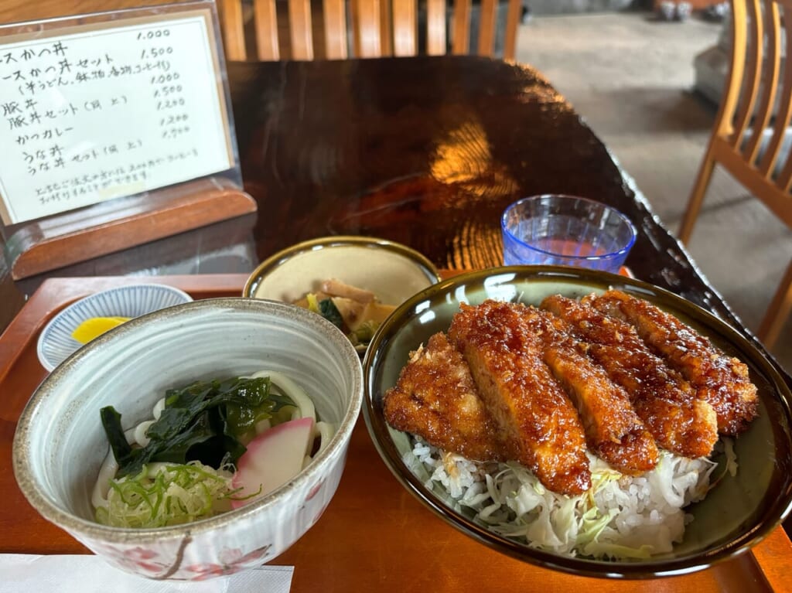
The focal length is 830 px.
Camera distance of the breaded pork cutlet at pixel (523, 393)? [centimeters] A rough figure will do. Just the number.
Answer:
35
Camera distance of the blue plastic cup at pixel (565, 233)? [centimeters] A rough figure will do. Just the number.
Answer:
53
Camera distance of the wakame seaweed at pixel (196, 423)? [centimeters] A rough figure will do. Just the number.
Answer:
35
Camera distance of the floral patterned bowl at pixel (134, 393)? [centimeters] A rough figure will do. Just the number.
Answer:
36
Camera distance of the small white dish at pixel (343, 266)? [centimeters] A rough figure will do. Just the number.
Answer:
49
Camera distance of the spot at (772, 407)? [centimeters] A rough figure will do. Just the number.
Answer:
36
